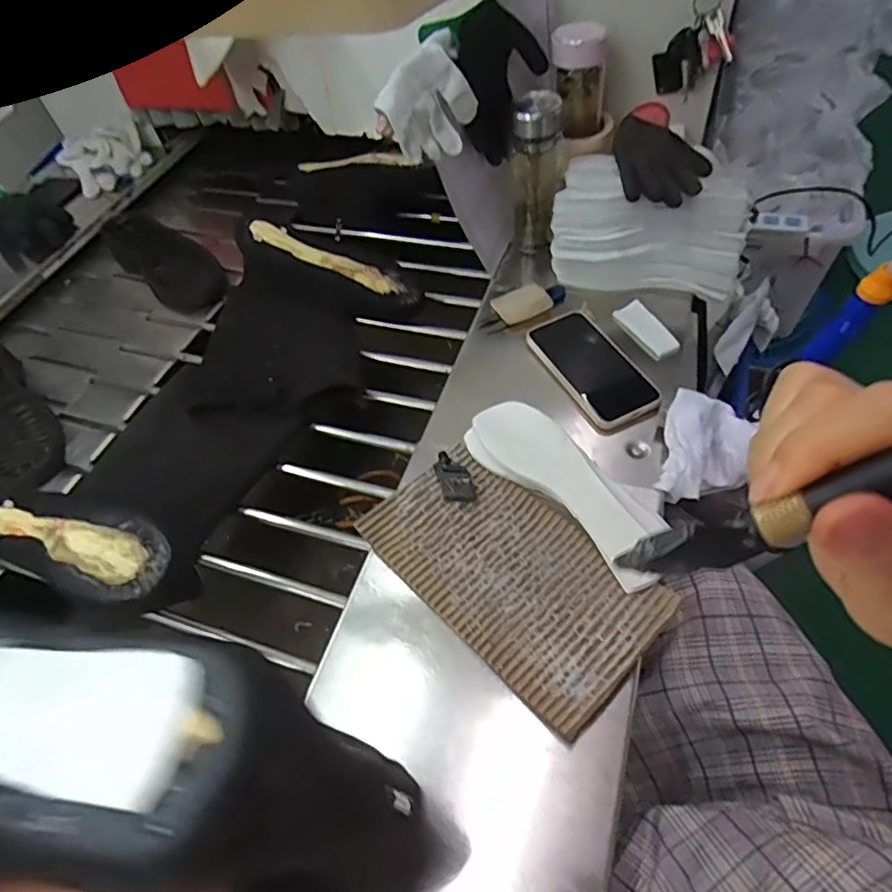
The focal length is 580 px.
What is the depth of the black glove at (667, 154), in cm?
66.7
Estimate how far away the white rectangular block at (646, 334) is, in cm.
67.1
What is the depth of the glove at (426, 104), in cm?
62.2
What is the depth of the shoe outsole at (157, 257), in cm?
91.3
